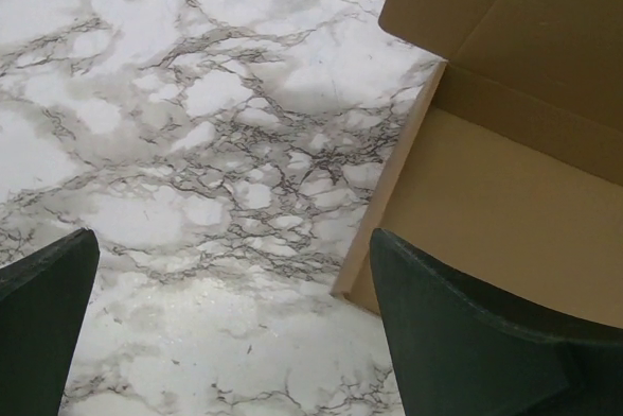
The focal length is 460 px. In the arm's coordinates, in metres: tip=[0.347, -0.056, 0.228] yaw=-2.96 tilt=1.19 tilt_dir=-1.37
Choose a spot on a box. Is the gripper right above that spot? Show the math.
Box: at (538, 189)
Spot straight below the gripper: (255, 293)
Offset right in the image ≈ 0.226 m
Offset up in the image ≈ 0.077 m
Image right, in the arm's axes = (cos(yaw), sin(yaw)) = (cos(-2.96), sin(-2.96)) = (-0.984, -0.181)
Image up, in the arm's axes = (-sin(yaw), cos(yaw)) = (0.181, -0.984)
Move = offset right · image right + offset up · image up = 0.226 · (-0.984, -0.181) + 0.077 · (0.181, -0.984) = (-0.208, -0.117) m
Target = tip + move = (0.347, -0.056) + (-0.208, -0.117) = (0.139, -0.173) m
Length of the move = √((-0.208)² + (-0.117)²) = 0.239 m
Lined up (within 0.02 m)? 0.239 ≥ 0.02, so no
